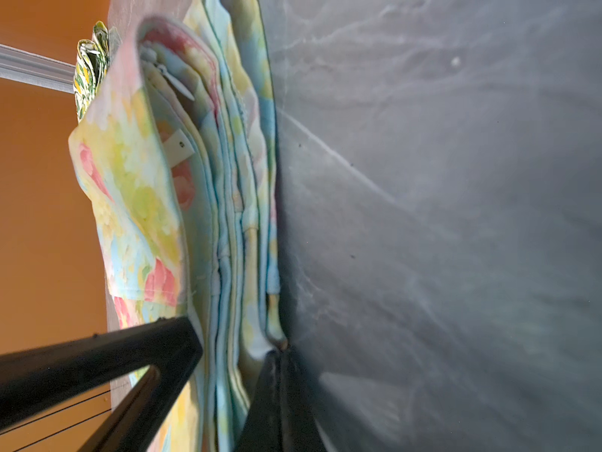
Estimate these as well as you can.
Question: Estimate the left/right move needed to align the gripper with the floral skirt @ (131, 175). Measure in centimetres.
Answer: 6.6 centimetres to the left

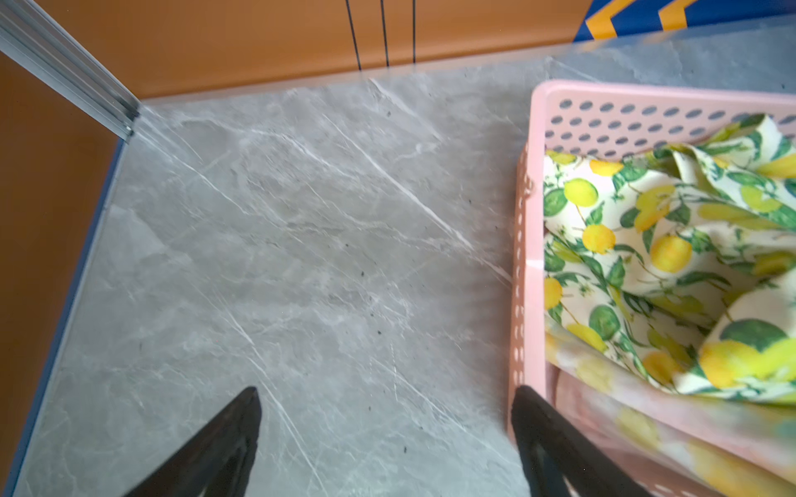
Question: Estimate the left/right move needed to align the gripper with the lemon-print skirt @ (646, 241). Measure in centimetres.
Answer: 19.2 centimetres to the right

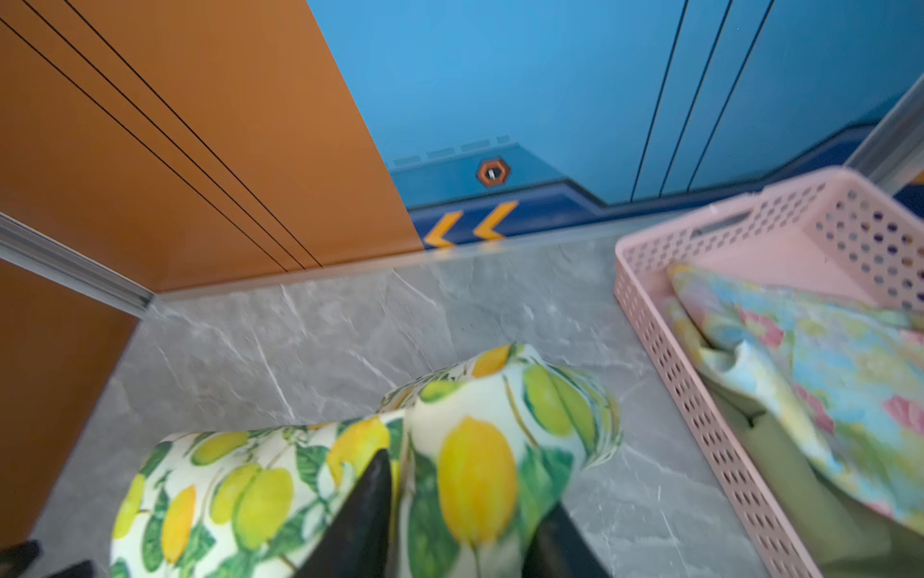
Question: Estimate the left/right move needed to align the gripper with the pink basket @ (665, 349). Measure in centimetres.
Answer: 21.6 centimetres to the right

